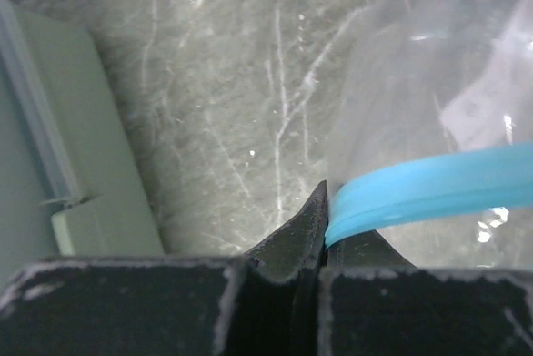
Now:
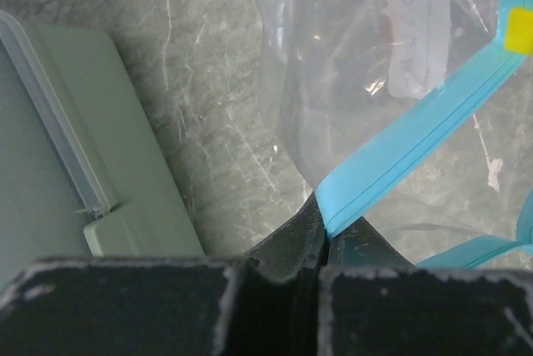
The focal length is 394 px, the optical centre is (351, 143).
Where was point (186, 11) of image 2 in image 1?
[173, 15]
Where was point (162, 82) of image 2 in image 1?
[140, 83]
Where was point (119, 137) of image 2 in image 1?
[93, 132]
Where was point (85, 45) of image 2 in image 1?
[67, 37]
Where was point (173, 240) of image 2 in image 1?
[139, 244]
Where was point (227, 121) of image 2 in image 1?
[205, 125]
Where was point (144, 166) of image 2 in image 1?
[115, 164]
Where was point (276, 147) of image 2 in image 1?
[253, 152]
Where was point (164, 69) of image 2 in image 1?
[143, 71]
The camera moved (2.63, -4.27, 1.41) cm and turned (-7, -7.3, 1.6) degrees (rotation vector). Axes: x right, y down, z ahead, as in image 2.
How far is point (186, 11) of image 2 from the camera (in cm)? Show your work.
In image 1: (173, 15)
Lens distortion: small
Corrected for the turn = (173, 15) rotated by (7, 7.3, -1.6) degrees = (220, -28)
Disparity in y = -28 - 11 = -39 px
Pixels from centre = -28 - 143 = -171 px
Depth = (focal length * move down - pixels from centre * move ahead) / disparity = (394 * (-4.27) - (-171) * 1.41) / (-39) = (-1682.38 - (-241.11)) / (-39) = -1441.27 / (-39) = 37.0 cm
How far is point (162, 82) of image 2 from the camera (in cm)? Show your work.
In image 1: (140, 83)
Lens distortion: small
Corrected for the turn = (140, 83) rotated by (7, 7.3, -1.6) degrees = (194, 43)
Disparity in y = 43 - 82 = -39 px
Pixels from centre = 43 - 143 = -100 px
Depth = (focal length * move down - pixels from centre * move ahead) / disparity = (394 * (-4.27) - (-100) * 1.41) / (-39) = (-1682.38 - (-141)) / (-39) = -1541.38 / (-39) = 39.5 cm
